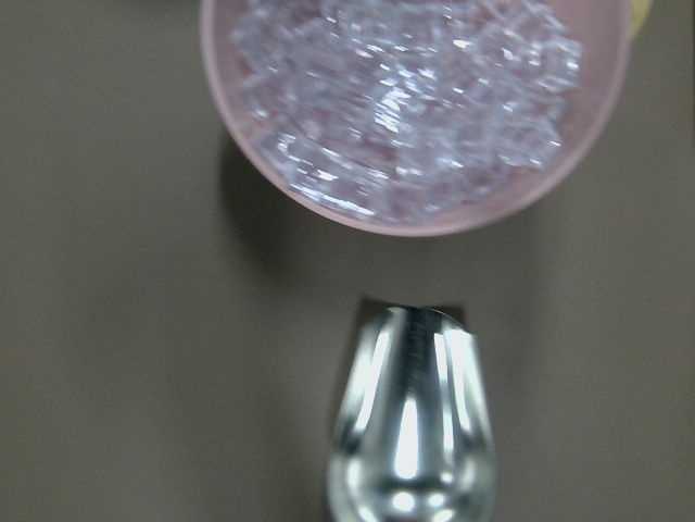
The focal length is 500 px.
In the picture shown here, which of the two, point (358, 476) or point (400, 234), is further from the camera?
point (358, 476)

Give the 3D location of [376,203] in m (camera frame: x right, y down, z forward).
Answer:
(0.014, -0.029, 0.259)

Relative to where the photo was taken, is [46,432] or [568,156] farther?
[46,432]

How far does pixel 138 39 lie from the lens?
32.9 cm

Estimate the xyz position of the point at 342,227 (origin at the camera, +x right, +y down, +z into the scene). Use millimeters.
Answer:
(-4, -21, 335)

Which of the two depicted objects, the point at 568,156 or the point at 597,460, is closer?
the point at 568,156

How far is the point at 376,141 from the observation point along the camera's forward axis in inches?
10.89

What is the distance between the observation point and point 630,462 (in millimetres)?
342

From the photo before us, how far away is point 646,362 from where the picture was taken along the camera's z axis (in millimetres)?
342

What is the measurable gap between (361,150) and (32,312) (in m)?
0.239

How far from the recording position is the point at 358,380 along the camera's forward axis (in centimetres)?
33.0

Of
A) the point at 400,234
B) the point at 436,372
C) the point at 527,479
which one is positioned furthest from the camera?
the point at 527,479

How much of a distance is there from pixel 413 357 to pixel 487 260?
0.273ft

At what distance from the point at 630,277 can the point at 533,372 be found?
0.303ft

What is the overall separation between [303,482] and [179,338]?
0.126 m

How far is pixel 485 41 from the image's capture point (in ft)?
0.932

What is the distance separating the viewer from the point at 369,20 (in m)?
0.282

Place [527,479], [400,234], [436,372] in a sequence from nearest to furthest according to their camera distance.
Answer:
[400,234]
[436,372]
[527,479]

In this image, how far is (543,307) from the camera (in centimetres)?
33.9

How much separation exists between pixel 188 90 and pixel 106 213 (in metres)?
0.097

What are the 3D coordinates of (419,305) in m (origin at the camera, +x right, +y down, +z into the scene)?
(0.047, 0.031, 0.336)

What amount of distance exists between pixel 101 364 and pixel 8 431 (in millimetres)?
74

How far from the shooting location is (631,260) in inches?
13.44
